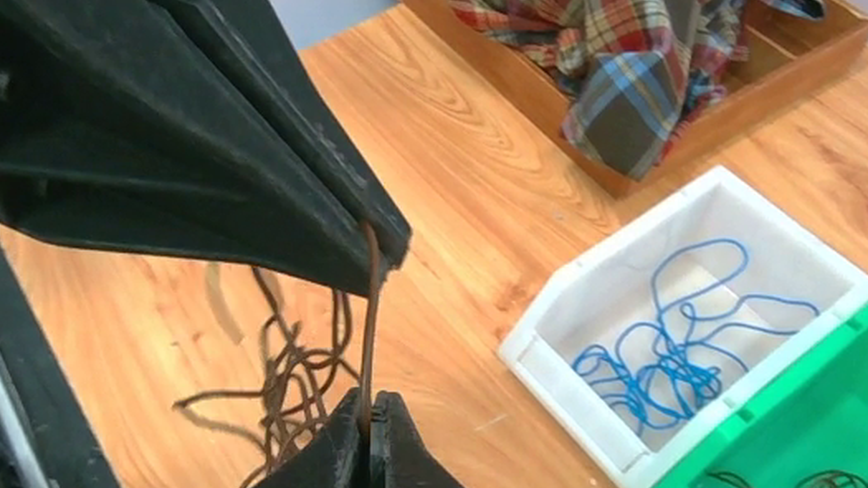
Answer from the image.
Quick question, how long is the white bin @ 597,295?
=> 18.5 centimetres.
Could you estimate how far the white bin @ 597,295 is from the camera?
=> 45.5 centimetres.
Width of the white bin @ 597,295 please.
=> 11.9 centimetres.
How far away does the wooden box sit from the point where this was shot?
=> 59.4 centimetres.
